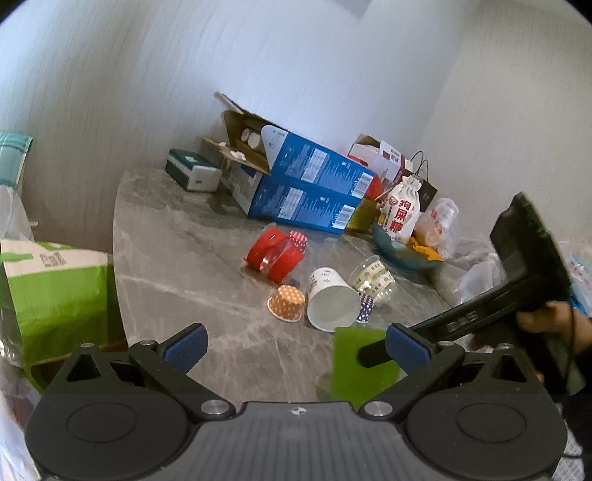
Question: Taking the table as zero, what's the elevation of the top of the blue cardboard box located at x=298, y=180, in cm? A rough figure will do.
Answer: 19 cm

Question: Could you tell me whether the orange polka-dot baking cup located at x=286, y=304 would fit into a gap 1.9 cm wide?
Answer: no

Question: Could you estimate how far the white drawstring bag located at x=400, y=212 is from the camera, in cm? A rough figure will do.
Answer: 69 cm

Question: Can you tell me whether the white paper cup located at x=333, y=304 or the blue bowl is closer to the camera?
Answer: the white paper cup

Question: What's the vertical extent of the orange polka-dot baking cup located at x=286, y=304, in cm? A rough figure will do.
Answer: 3 cm

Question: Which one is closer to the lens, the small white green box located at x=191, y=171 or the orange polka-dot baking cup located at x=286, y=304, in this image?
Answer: the orange polka-dot baking cup

